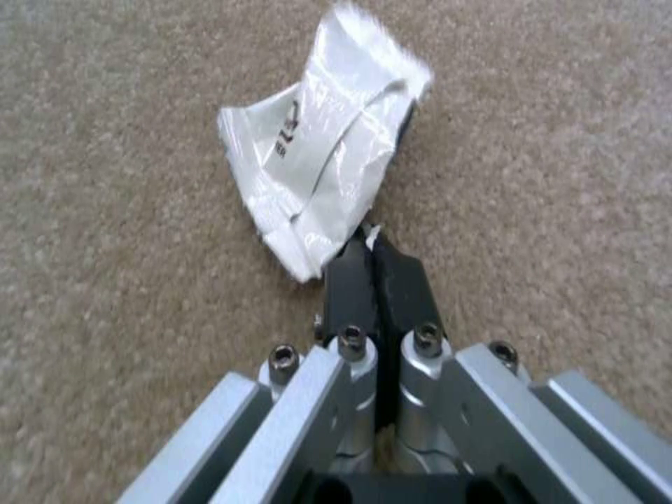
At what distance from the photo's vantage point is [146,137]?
153 mm

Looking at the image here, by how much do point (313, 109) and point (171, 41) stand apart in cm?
11.1

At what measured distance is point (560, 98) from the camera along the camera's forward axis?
15.9 cm

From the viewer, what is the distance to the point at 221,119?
13.9 cm

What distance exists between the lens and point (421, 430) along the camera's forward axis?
0.295ft

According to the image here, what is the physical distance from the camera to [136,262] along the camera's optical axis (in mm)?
124

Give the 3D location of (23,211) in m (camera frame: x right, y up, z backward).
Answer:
(-0.127, 0.012, -0.136)

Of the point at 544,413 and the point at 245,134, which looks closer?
the point at 544,413

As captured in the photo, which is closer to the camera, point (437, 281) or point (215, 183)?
point (437, 281)

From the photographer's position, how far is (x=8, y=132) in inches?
6.17

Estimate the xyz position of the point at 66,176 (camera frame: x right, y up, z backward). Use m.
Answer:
(-0.116, 0.024, -0.144)

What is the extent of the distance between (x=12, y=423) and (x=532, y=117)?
0.211m

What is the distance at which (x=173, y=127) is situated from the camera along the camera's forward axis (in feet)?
0.512

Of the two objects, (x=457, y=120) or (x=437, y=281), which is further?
(x=457, y=120)

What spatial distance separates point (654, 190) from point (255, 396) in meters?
0.161

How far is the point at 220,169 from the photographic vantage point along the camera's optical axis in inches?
5.67

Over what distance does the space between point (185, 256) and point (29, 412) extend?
0.056 m
